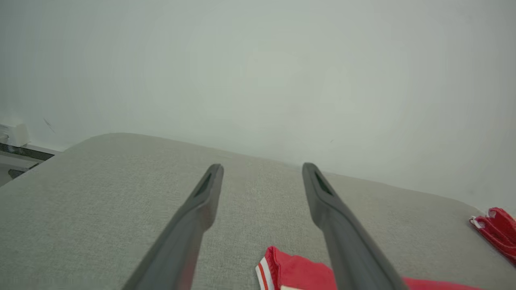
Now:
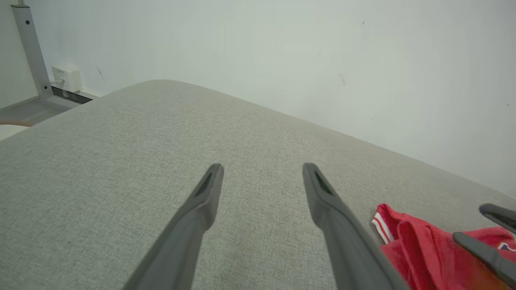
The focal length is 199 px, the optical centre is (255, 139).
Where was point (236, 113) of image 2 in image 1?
[183, 167]
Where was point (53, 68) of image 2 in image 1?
out of view
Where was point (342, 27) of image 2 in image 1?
[287, 65]
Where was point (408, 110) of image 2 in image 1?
[360, 132]
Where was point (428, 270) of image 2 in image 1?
out of view
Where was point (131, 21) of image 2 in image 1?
[77, 71]
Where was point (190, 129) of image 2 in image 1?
[126, 199]
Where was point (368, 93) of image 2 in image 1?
[321, 120]
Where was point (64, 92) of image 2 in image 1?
[10, 147]
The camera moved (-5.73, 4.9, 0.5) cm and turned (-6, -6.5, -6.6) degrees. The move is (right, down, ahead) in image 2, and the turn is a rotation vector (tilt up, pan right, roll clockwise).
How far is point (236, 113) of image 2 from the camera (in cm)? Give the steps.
Match in image 1: (183, 167)
Lens distortion: small
Corrected for the turn = (183, 167) rotated by (6, 6.5, 6.6) degrees = (207, 139)
Disparity in x = 207 - 236 = -29 px
Pixels from centre = 207 - 255 = -48 px
Depth = (focal length * move right - pixels from centre * move ahead) / disparity = (199 * (-5.73) - (-48) * 0.5) / (-29) = (-1140.27 - (-24)) / (-29) = -1116.27 / (-29) = 38.5 cm
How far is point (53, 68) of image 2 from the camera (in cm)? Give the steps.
Match in image 1: out of view, so can't triangulate
Depth ~ 78.7 cm
